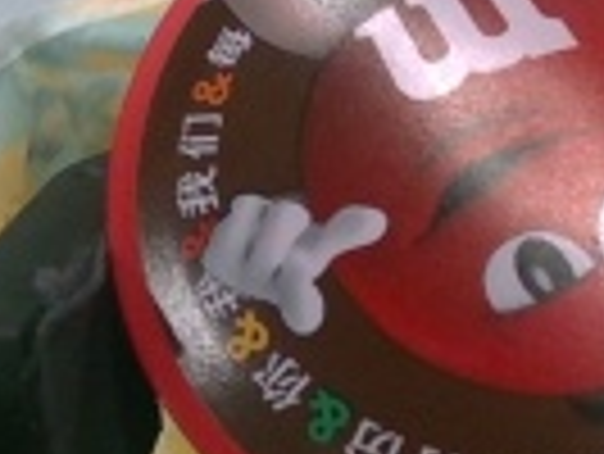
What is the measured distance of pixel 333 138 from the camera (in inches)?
3.09

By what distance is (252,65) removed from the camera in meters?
0.08

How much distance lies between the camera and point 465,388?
7.1 cm

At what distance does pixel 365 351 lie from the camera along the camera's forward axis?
2.86 inches

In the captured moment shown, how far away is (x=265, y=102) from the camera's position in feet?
0.26

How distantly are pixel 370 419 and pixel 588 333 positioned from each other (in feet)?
0.06

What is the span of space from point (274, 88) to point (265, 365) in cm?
2.3

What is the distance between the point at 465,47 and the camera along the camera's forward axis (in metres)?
0.08

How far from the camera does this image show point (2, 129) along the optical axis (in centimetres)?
23.4

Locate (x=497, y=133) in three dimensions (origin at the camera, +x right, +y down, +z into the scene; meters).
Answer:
(0.016, -0.007, 0.077)

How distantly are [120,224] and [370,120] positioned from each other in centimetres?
2.1

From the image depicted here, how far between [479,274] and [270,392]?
0.02 m

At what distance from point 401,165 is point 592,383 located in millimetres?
22

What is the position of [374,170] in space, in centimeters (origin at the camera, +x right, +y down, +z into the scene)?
(0.6, -0.4, 7.7)

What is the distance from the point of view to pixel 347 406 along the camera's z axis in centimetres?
7.1

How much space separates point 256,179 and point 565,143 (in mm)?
24

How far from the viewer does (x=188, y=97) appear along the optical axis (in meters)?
0.08

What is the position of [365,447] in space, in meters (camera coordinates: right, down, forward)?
(0.005, 0.015, 0.070)
